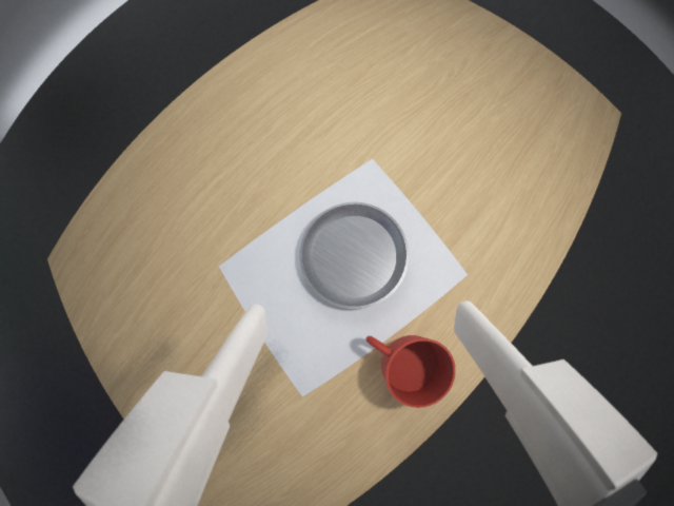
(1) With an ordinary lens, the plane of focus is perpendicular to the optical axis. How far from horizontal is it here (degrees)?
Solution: 13°.
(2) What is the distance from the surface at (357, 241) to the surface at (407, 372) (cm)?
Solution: 21 cm.
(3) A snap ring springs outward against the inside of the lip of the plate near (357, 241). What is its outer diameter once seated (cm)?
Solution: 15 cm.
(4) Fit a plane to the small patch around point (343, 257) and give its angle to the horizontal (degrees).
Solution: 0°.
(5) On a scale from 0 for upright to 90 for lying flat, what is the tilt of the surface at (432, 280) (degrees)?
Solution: 90°.
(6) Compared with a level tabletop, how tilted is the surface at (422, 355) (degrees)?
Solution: 0°.
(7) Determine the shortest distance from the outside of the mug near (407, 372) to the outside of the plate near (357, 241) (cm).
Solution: 4 cm.
